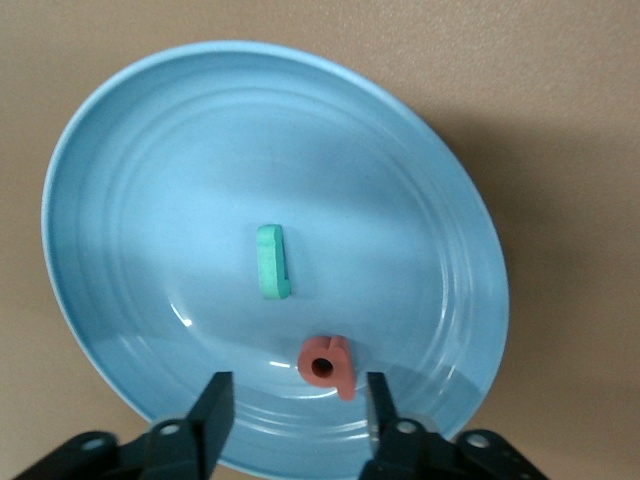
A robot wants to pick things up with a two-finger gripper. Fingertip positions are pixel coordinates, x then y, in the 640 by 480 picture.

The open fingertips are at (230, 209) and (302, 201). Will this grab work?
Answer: No

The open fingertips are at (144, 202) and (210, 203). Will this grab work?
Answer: No

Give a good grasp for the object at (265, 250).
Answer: [[240, 259], [310, 257]]

